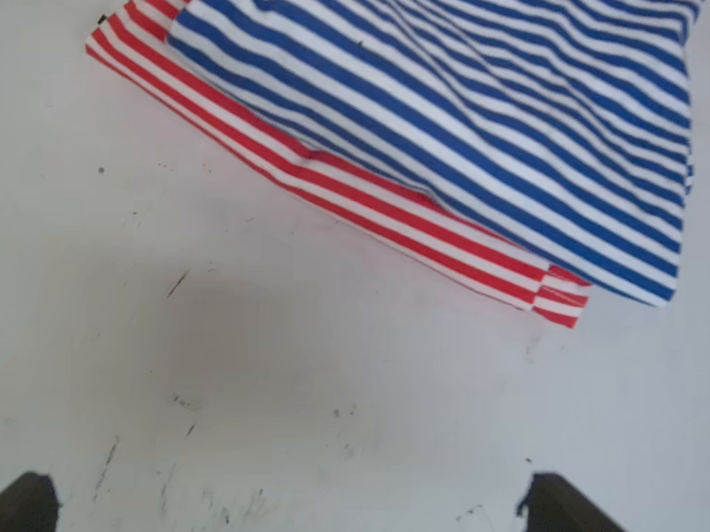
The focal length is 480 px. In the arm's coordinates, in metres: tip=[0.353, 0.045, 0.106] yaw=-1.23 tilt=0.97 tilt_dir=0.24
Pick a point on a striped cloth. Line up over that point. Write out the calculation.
Striped cloth: pixel (454, 29)
Going straight down, the gripper lands at: (247, 506)
Gap right in the picture ≈ 0.071 m
Gap up in the picture ≈ 0.159 m
Picture right, in the arm's axes = (cos(yaw), sin(yaw)) = (cos(-1.23), sin(-1.23)) = (0.334, -0.942)
Picture up, in the arm's axes = (-sin(yaw), cos(yaw)) = (0.942, 0.334)
Move = gap right · picture right + gap up · picture up = 0.071 · (0.334, -0.942) + 0.159 · (0.942, 0.334) = (0.173, -0.014) m
Goal = tip + move = (0.353, 0.045) + (0.173, -0.014) = (0.526, 0.031) m
Length of the move = √(0.173² + (-0.014)²) = 0.174 m
Lined up before the move (within 0.02 m)? 0.174 ≥ 0.02, so no
